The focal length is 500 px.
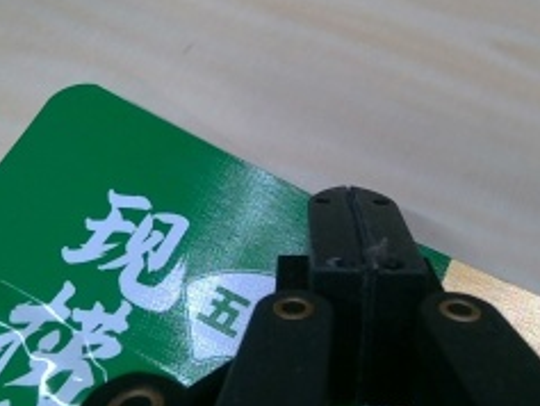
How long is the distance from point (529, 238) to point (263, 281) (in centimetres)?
6.4

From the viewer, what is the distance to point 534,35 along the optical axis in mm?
140

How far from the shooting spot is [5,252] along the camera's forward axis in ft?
0.397

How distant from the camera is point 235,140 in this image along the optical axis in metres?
0.131

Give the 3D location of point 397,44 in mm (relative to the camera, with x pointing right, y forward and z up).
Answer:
(37, 141, 46)

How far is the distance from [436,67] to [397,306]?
0.088 metres

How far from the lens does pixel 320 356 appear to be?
0.198 feet

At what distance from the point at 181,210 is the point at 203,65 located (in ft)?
0.151

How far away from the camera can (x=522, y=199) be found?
11.8 cm

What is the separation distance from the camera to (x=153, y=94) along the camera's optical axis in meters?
0.139

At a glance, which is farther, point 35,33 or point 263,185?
point 35,33

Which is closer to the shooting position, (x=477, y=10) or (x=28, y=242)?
(x=28, y=242)

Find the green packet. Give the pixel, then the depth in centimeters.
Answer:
[99, 295], 11.5 centimeters

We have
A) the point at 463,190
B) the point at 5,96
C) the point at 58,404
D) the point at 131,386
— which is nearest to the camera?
the point at 131,386

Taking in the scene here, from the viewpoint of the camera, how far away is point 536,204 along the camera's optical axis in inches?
4.59

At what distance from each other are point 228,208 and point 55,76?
0.067 meters

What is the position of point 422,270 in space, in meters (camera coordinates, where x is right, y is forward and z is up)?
(0.023, 0.073, -0.010)

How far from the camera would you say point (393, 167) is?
124 millimetres
